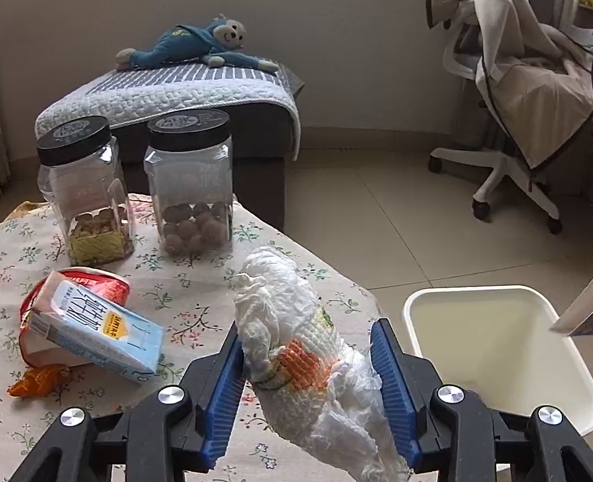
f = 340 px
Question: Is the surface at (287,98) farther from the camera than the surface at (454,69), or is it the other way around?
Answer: The surface at (454,69).

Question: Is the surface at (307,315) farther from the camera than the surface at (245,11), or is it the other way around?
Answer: The surface at (245,11).

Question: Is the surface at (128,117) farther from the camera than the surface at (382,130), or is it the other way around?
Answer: The surface at (382,130).

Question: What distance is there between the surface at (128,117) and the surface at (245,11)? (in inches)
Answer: 27.2 inches.

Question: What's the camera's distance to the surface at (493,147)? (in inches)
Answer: 48.8 inches.

